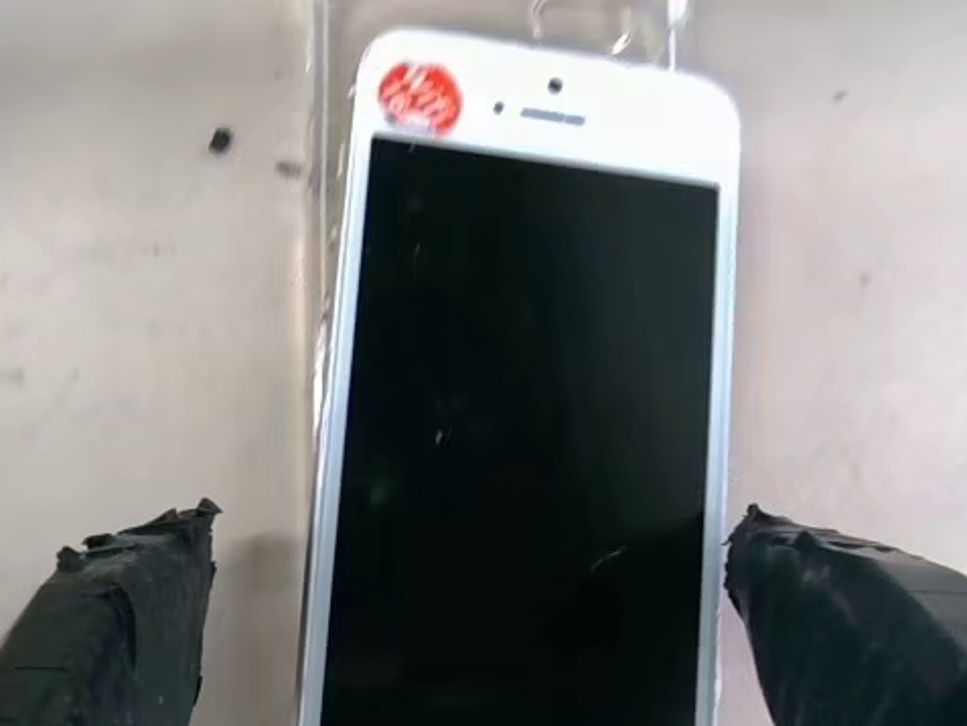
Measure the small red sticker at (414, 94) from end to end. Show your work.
True size ~ 1.1 cm
Opposite edges: (380, 87), (463, 104)
Apparent size = sqrt((463 - 380)**2 + (104 - 87)**2) = 85 px
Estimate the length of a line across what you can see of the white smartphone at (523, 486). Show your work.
True size ~ 5.5 cm
Opposite edges: (314, 476), (725, 496)
Apparent size = sqrt((725 - 314)**2 + (496 - 476)**2) = 411 px
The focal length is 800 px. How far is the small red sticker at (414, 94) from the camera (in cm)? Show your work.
Depth = focal length * true size / apparent size = 800 * 1.1 / 85 = 10.4 cm
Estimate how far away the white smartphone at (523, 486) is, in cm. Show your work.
Depth = focal length * true size / apparent size = 800 * 5.5 / 411 = 10.7 cm
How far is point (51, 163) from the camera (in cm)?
11.2
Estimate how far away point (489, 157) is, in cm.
10.8
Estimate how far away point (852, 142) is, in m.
0.131
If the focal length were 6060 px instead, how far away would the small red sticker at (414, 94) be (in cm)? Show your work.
Depth = focal length * true size / apparent size = 6060 * 1.1 / 85 = 78.4 cm
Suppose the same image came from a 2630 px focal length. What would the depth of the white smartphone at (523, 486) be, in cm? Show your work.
Depth = focal length * true size / apparent size = 2630 * 5.5 / 411 = 35.2 cm
